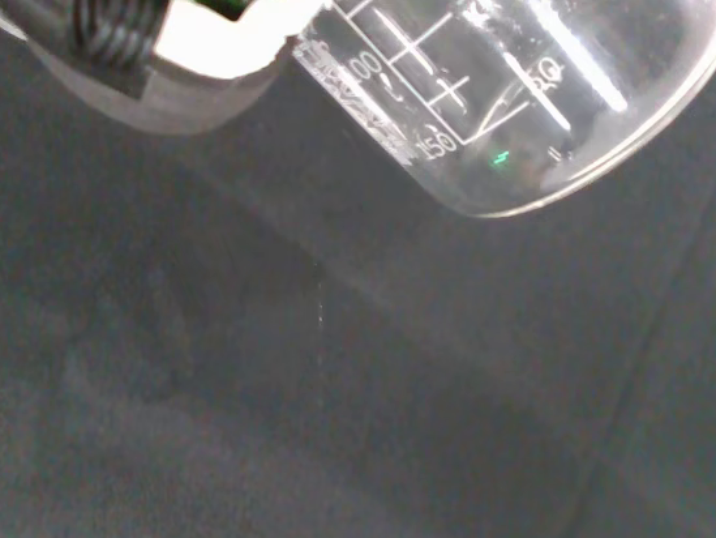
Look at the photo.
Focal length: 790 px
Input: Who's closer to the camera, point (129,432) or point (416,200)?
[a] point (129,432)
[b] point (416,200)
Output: a
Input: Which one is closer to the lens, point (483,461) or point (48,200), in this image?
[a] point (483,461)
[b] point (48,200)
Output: b
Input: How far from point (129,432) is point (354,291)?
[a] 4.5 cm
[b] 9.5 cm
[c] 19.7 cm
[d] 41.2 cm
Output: b
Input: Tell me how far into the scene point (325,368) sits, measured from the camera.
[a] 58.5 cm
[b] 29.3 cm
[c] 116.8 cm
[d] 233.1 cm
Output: b
